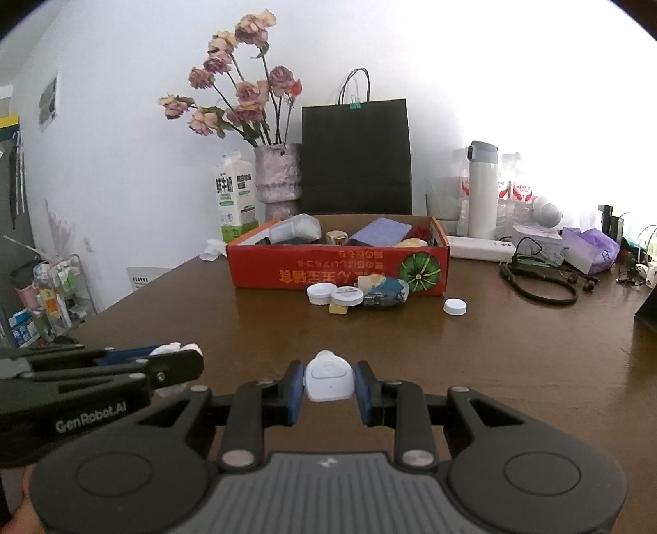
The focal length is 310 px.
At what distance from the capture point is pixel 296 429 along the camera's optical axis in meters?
0.220

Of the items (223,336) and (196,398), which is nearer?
(196,398)

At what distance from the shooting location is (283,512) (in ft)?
0.136

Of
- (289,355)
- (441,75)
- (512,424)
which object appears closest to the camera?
(512,424)

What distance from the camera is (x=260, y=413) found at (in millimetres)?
75

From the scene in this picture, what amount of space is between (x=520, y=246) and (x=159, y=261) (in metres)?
1.238

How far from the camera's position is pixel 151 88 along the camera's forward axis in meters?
0.799

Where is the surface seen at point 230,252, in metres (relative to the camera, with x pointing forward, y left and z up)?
(0.446, 0.151, 0.066)

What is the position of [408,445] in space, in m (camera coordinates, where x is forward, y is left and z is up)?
(0.061, -0.018, -0.033)

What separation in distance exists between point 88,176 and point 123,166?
349mm

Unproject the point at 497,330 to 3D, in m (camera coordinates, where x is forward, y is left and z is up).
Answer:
(0.318, -0.198, -0.040)

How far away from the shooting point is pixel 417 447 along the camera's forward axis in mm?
60

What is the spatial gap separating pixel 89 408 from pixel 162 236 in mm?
1173

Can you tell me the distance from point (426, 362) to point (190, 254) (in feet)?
3.302

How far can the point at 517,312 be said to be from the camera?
0.349m

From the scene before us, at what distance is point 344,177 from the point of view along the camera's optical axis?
0.653m

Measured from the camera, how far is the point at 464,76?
0.545 meters

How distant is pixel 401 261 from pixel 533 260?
1.011 ft

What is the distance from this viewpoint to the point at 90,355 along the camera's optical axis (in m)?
0.147

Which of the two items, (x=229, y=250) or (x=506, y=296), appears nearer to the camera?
(x=506, y=296)

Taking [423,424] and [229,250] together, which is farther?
[229,250]

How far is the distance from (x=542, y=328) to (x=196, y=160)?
1031mm

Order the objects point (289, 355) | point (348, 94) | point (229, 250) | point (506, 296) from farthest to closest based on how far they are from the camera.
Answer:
point (348, 94)
point (229, 250)
point (506, 296)
point (289, 355)
